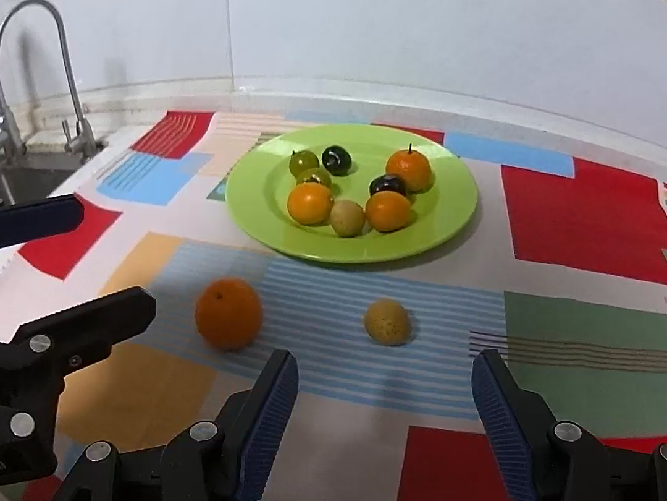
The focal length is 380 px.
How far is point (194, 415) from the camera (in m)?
0.18
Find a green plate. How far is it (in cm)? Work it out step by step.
Pixel: (260, 182)
Edges: (226, 193), (477, 193)
Apparent size = 477 − 226 = 251 px
Actual size ≈ 21.5 cm
Distance = focal length × actual size / apparent size = 380 × 21.5 / 251 = 32.5 cm
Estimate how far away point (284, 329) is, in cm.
22.7
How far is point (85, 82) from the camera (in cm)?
44.1
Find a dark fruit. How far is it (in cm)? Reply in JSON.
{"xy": [387, 182], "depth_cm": 30.3}
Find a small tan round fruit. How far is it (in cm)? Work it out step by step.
Pixel: (387, 321)
Edges: (363, 321), (410, 321)
Apparent size = 410 − 363 = 47 px
Actual size ≈ 2.7 cm
Distance = focal length × actual size / apparent size = 380 × 2.7 / 47 = 21.8 cm
